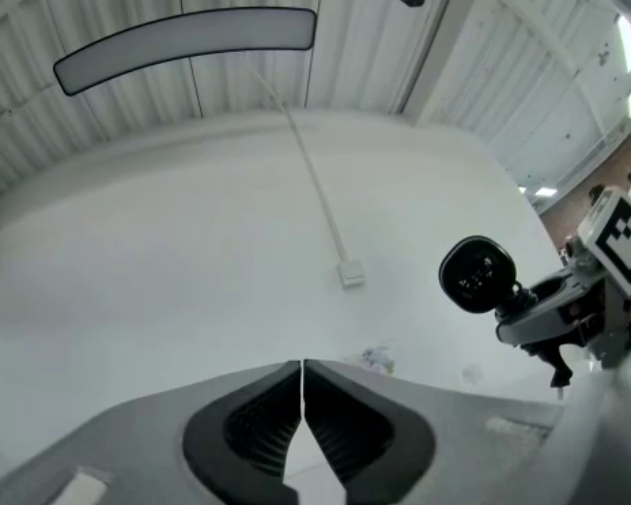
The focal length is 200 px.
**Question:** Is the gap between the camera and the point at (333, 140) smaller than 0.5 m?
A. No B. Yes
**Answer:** A. No

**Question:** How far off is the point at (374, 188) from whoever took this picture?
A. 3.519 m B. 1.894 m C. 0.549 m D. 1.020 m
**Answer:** D. 1.020 m

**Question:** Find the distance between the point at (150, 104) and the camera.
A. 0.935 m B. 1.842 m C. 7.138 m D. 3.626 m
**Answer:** A. 0.935 m

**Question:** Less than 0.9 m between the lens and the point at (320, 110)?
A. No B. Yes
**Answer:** A. No

